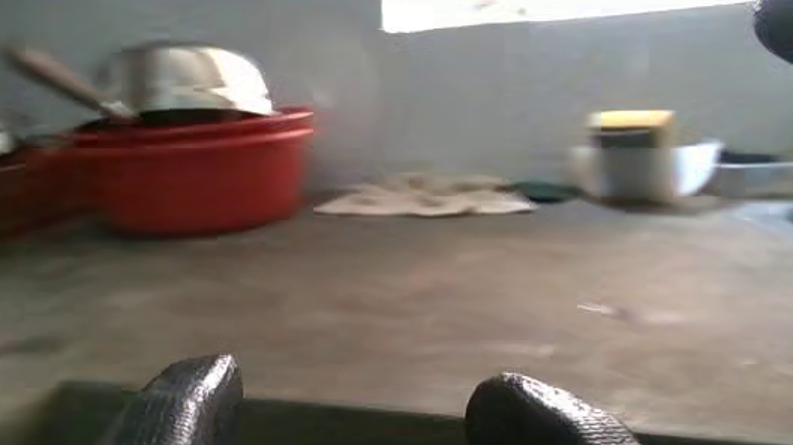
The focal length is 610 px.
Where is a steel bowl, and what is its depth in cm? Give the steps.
Position in the image: (158, 75)
Edges: (98, 75), (264, 79)
Size in the image = sqrt((264 - 98)**2 + (79 - 75)**2) = 166 px
Physical size ~ 17.2 cm
Depth = focal length * physical size / size in the image = 610 * 17.2 / 166 = 63.2 cm
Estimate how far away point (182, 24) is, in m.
0.824
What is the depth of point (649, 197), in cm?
61.4
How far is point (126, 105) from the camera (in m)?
0.573
